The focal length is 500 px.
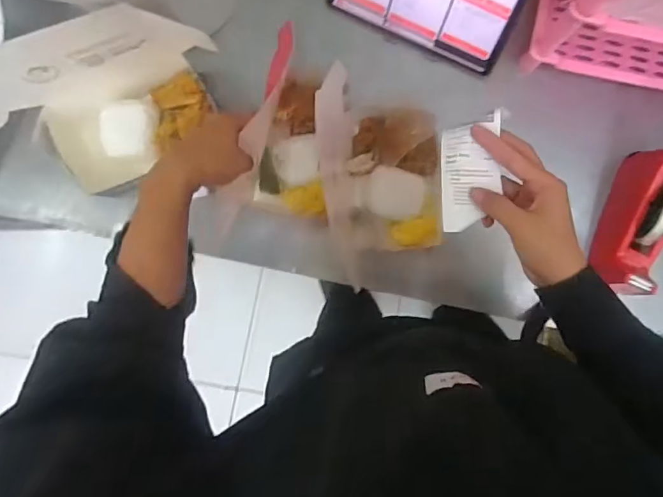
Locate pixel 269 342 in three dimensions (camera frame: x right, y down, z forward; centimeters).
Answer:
(-16.5, 26.0, 153.5)

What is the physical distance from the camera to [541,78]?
2.213ft

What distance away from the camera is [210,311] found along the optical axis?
149.0 centimetres

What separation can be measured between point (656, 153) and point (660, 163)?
0.016 metres

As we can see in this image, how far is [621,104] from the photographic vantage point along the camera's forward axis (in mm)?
645

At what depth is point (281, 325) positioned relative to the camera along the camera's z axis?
153.9 cm

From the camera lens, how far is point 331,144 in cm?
59.1

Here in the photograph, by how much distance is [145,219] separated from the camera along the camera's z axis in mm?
470

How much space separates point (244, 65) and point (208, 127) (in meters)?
0.348

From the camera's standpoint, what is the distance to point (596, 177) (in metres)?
0.699

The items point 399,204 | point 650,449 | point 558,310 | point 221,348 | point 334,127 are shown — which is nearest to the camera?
point 650,449

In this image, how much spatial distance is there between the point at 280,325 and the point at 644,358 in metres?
1.233

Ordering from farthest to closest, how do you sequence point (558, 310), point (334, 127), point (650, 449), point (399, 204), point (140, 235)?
point (399, 204) → point (334, 127) → point (140, 235) → point (558, 310) → point (650, 449)

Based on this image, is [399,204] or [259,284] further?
[259,284]

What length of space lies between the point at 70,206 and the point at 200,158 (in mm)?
430

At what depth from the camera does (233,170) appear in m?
0.521

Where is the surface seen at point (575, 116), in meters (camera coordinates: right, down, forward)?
(0.367, -0.199, 0.678)

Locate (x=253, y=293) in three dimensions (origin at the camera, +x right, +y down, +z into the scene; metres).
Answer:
(-0.211, 0.119, 1.510)

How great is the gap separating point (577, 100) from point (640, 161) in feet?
0.433

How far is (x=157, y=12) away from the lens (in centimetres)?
58.1

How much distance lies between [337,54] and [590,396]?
55.7 centimetres

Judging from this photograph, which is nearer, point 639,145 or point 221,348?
point 639,145
